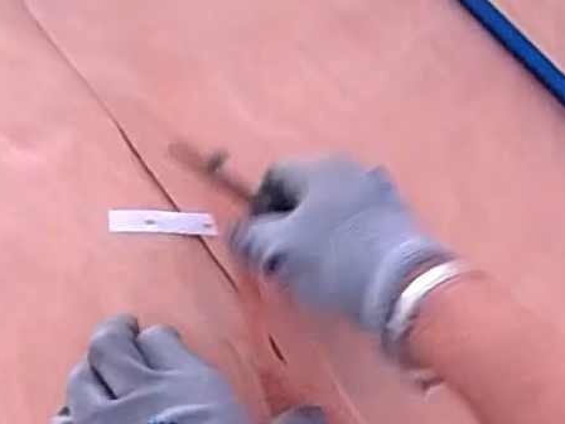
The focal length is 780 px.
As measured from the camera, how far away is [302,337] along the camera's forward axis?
0.411 metres

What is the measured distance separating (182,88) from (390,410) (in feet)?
0.760

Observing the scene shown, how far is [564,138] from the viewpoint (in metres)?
0.480

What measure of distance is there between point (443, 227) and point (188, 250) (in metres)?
0.151

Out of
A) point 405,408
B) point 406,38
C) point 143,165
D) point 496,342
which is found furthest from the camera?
point 406,38

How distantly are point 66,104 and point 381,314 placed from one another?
0.262 m

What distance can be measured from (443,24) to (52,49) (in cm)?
25.4

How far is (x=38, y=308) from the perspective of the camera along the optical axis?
422mm

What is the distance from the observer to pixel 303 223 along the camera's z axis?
35.0 centimetres

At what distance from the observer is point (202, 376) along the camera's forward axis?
34.8 cm

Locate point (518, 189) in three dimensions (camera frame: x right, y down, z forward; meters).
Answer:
(0.142, -0.013, 0.469)

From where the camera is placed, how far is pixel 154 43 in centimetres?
50.2

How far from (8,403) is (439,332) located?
228mm

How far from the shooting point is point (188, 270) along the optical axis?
43.1cm

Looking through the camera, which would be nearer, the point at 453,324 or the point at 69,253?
the point at 453,324

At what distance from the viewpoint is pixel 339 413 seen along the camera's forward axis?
0.400 metres

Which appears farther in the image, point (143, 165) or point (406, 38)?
point (406, 38)

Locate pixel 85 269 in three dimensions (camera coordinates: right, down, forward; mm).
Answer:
(-110, 32, 434)

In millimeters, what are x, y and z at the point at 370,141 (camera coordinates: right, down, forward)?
(54, -43, 480)

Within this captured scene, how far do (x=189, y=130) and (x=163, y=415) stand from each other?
0.197 m

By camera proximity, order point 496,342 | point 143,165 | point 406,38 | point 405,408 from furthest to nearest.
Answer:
1. point 406,38
2. point 143,165
3. point 405,408
4. point 496,342

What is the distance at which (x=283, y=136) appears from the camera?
18.75 inches

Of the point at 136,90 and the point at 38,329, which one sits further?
the point at 136,90
